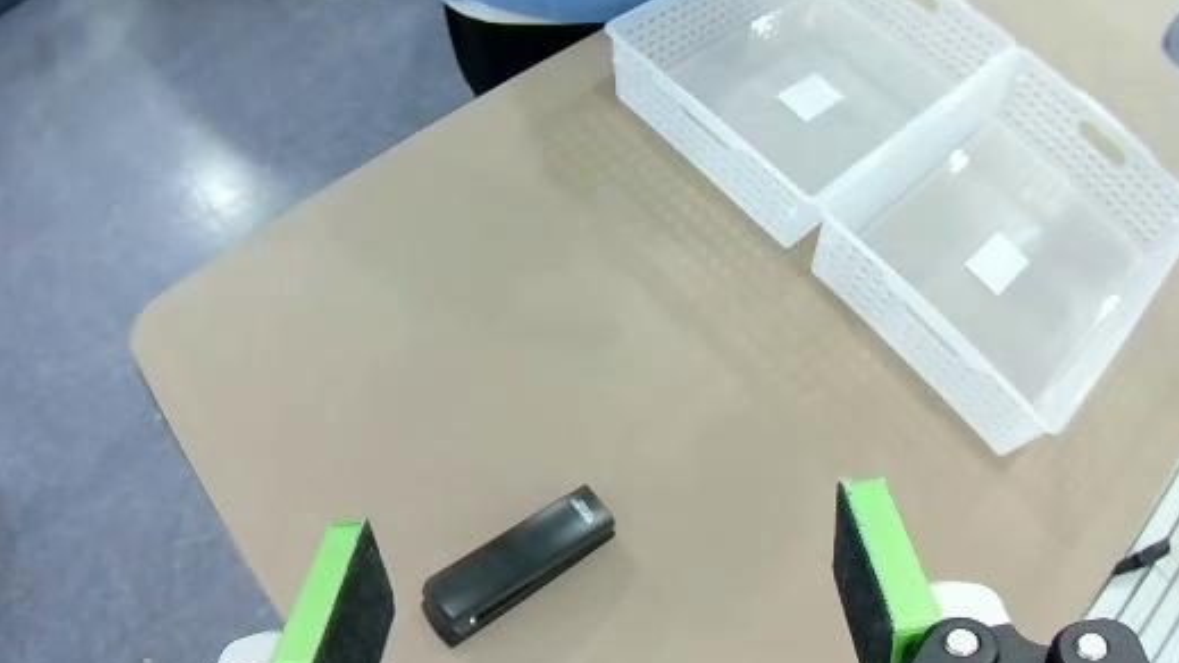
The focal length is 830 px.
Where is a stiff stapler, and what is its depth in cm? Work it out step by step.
Location: (519, 566)
Opposite edges: (428, 620), (605, 506)
Size in the image = √((605 - 428)² + (620 - 506)²) = 211 px
True size ≈ 11.8 cm
Depth = focal length × true size / size in the image = 830 × 11.8 / 211 = 46.4 cm
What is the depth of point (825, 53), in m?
0.688
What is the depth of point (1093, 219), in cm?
59.7
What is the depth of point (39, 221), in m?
1.747
